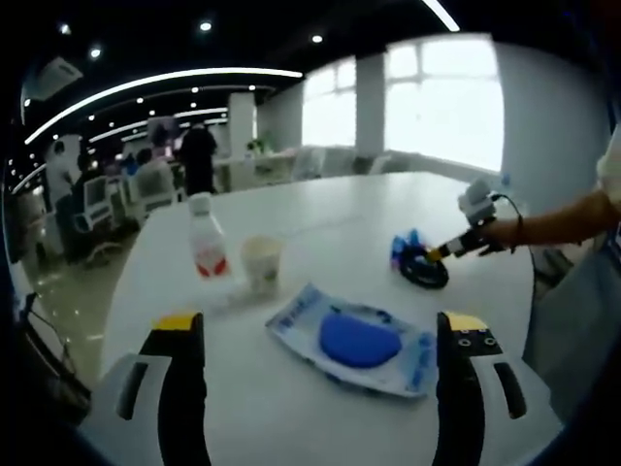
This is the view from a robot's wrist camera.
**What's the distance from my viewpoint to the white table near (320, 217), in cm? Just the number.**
64.9

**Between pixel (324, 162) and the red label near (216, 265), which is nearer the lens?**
red label near (216, 265)

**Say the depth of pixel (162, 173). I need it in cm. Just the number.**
172.6

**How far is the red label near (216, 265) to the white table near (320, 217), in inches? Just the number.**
16.7

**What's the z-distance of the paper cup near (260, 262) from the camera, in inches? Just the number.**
11.3

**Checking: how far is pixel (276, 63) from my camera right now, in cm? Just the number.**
330.2

